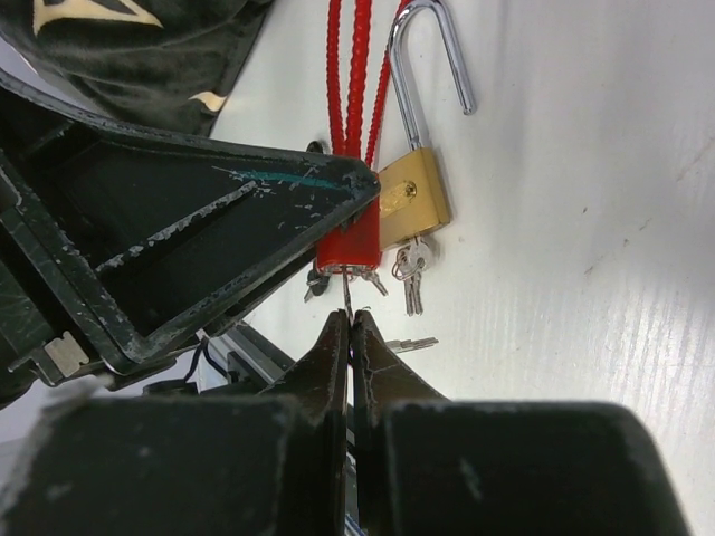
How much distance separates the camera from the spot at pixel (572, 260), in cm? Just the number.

18.7

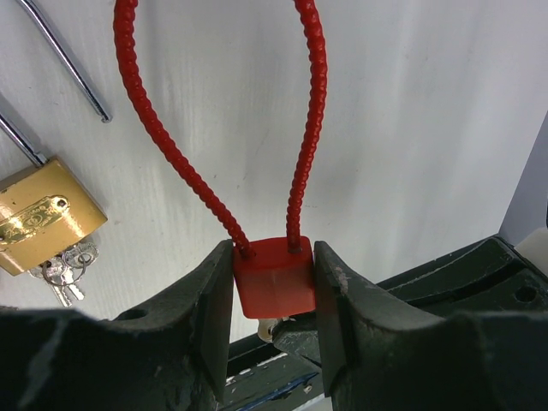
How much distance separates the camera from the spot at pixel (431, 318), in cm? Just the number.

6.8

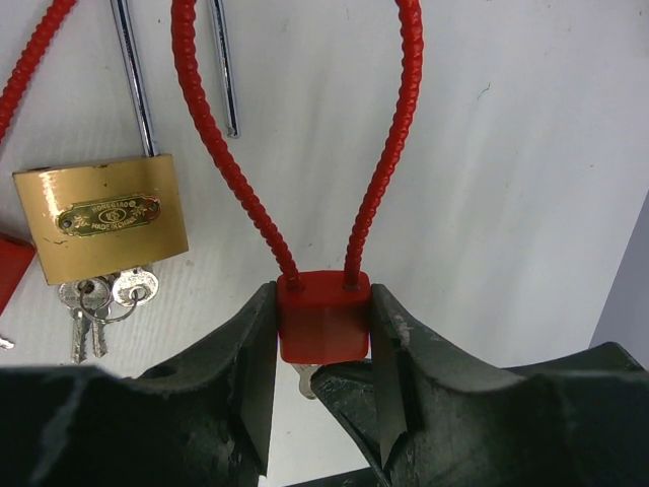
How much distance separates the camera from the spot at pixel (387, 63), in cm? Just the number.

23.2

